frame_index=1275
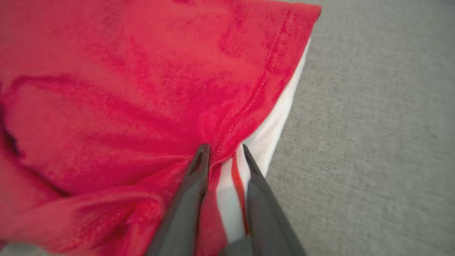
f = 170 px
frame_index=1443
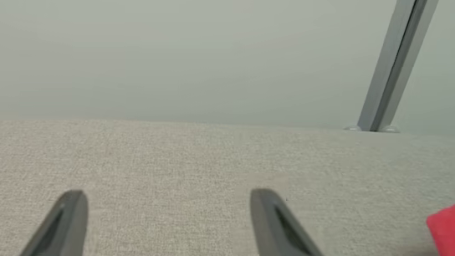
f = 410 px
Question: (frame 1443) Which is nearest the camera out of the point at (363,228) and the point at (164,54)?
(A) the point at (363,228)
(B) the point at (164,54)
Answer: (A)

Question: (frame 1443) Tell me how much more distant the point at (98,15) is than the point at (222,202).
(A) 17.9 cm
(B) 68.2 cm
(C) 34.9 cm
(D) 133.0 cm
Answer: (C)

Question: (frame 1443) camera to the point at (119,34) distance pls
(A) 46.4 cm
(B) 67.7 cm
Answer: (B)

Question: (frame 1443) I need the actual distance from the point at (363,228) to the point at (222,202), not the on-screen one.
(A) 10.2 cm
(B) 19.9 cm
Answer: (A)

